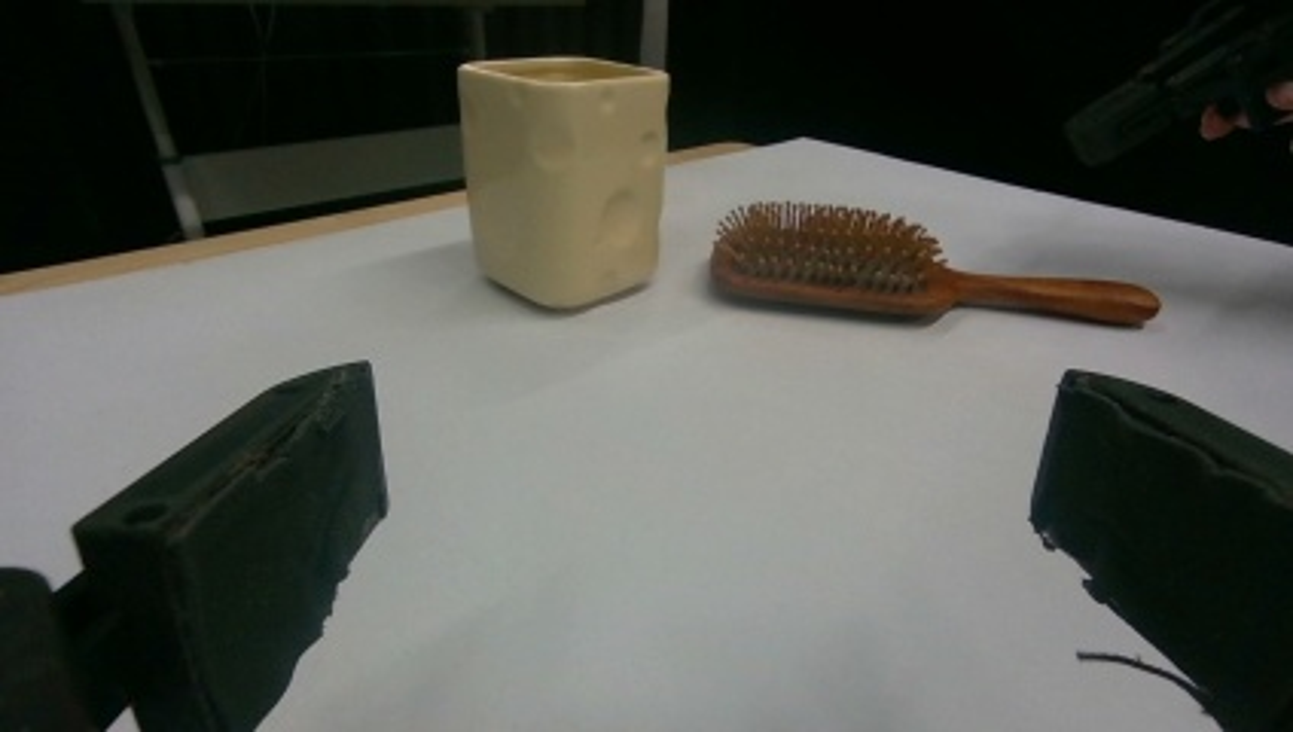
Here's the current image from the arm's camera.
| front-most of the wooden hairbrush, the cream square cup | The cream square cup |
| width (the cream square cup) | 9.9 cm |
